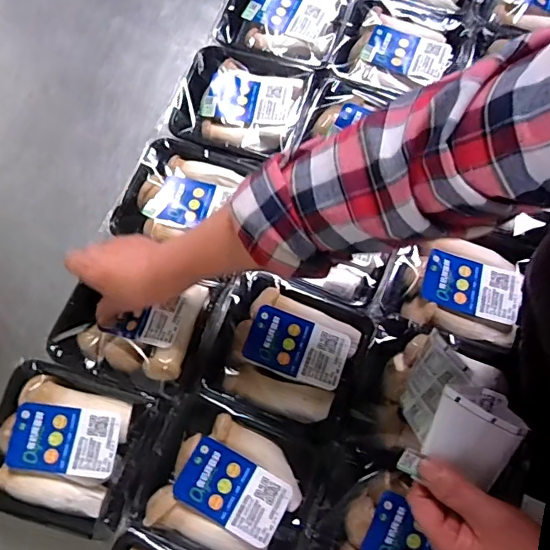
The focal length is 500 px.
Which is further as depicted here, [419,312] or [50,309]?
[50,309]

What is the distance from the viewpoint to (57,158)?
63.7 centimetres

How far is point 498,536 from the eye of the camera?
12.60 inches

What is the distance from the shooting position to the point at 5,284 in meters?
0.586

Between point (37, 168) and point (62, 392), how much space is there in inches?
11.56

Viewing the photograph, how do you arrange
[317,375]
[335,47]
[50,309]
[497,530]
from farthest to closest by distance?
1. [335,47]
2. [50,309]
3. [317,375]
4. [497,530]

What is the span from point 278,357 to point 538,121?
32.2cm

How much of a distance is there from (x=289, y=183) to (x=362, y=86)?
312mm

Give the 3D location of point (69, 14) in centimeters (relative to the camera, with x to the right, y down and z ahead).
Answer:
(-29.3, -37.1, 71.0)

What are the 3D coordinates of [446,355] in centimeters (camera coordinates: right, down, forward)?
(14.3, 6.7, 41.6)

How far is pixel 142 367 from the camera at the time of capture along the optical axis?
487 mm

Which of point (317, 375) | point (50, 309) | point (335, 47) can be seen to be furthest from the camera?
point (335, 47)

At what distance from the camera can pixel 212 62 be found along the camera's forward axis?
2.018 feet

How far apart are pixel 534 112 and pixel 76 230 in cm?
50.2

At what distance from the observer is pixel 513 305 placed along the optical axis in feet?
1.663

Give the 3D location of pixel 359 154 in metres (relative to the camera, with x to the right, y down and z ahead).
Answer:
(0.054, -0.077, 0.319)

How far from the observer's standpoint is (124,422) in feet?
1.586

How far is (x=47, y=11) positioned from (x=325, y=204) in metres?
0.616

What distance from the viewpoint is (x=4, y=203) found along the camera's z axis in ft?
1.964

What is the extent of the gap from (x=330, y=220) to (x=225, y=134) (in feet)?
1.007

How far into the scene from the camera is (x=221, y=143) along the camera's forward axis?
0.595 m

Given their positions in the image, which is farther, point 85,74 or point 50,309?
point 85,74

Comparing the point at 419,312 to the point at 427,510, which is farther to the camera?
the point at 419,312
